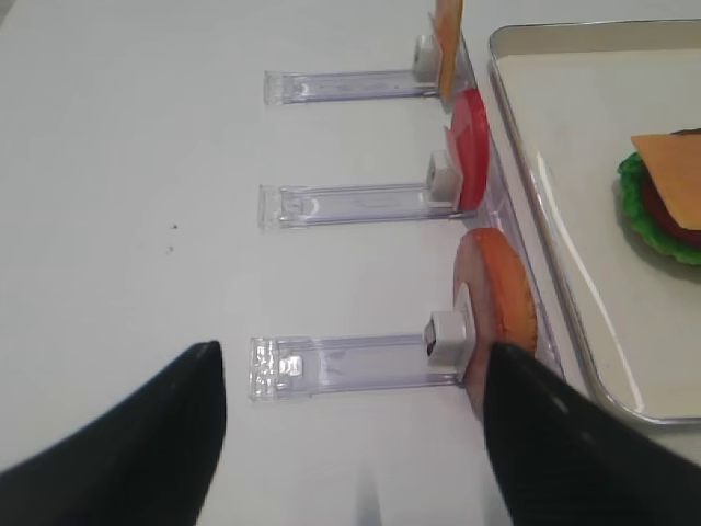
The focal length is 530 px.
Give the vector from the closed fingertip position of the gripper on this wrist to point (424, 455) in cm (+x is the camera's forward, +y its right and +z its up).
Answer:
(18.0, 4.0, -9.3)

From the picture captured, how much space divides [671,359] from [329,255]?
227 millimetres

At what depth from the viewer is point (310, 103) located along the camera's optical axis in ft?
1.56

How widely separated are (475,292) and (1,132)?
421mm

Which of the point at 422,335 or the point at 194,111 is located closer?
the point at 422,335

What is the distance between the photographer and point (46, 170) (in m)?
0.43

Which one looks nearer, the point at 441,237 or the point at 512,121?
the point at 441,237

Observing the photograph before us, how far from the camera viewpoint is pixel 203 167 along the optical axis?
1.418ft

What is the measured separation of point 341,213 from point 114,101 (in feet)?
0.79

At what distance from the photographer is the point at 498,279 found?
25.6 cm

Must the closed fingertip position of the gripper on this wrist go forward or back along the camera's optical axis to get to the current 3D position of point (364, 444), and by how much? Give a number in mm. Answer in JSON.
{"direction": "forward", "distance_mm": 184}

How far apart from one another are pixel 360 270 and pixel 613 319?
168 millimetres

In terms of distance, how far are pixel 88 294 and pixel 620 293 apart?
0.36 metres

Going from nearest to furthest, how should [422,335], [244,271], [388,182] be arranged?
[422,335] → [244,271] → [388,182]

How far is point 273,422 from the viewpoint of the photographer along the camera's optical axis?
0.31 m

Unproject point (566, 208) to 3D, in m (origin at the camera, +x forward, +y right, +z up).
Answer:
(0.403, 0.161, 0.022)

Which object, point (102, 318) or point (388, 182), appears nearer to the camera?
point (102, 318)

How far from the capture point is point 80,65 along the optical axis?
0.51m

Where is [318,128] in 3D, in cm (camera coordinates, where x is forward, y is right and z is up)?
(45.7, -2.9, 9.3)

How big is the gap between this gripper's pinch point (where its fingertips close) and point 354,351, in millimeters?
221

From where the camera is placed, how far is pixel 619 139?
1.451ft

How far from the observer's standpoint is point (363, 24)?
543 millimetres

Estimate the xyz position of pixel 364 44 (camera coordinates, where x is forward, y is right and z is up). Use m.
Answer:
(0.524, 0.012, 0.189)

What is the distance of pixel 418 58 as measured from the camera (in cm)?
45.9

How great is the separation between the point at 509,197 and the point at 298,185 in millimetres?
161

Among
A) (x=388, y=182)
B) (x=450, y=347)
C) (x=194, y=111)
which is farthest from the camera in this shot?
(x=194, y=111)

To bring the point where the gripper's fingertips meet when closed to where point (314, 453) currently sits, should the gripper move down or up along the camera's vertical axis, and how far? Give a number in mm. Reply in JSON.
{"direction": "down", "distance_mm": 93}
